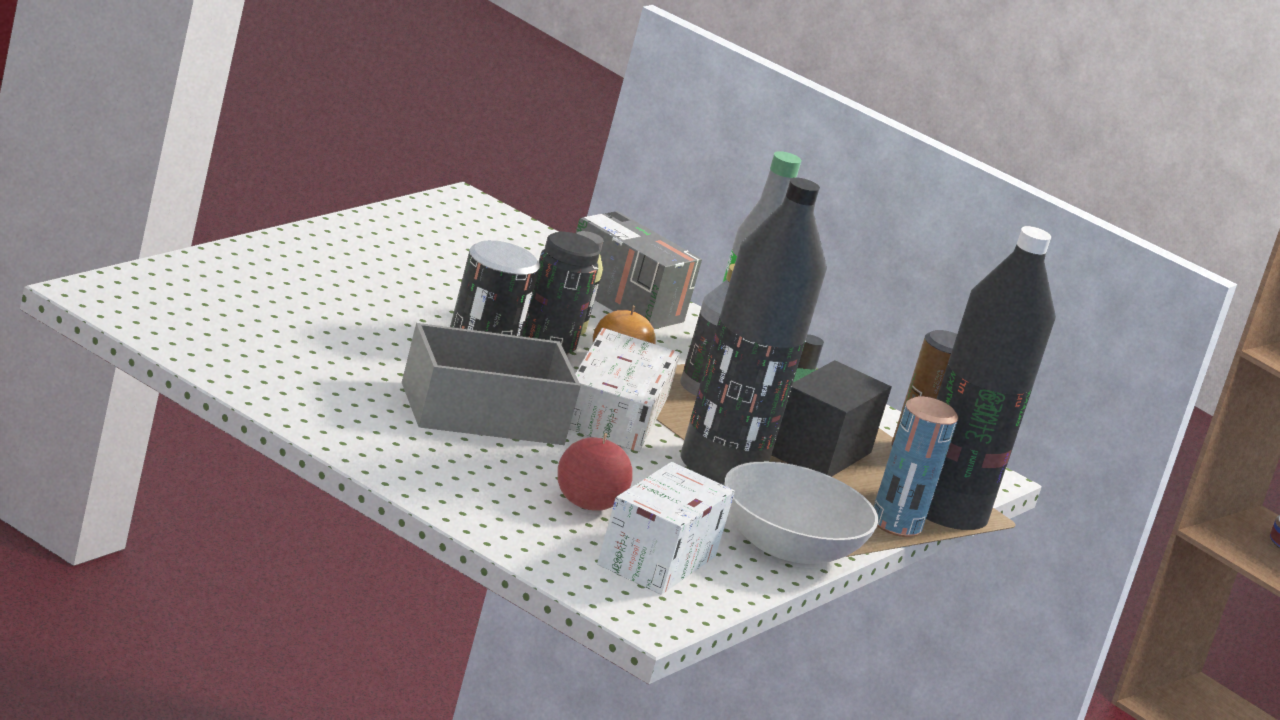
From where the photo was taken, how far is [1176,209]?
6432 mm

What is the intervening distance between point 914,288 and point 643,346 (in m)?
0.572

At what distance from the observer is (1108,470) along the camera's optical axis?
3906 mm

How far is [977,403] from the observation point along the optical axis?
3.400m

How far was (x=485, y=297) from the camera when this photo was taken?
350.1 centimetres

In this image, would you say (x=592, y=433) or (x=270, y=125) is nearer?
(x=592, y=433)

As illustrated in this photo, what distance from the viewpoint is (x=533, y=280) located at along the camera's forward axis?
3.515m

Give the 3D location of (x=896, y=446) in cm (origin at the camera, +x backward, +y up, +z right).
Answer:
(-337.9, -8.5, 25.2)

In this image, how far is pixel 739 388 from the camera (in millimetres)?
3372

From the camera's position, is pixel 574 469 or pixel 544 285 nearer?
pixel 574 469

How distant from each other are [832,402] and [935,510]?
150 millimetres

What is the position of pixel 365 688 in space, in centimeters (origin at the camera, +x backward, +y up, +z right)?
(-472.4, -45.2, -37.8)

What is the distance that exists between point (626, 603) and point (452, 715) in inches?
64.09

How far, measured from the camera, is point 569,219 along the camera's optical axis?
6.516 metres

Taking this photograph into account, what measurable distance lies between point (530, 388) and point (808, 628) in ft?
3.062

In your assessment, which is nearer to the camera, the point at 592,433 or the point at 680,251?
the point at 592,433

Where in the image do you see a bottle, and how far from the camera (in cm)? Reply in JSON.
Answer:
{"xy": [992, 380], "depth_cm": 338.8}

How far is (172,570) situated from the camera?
16.035 ft
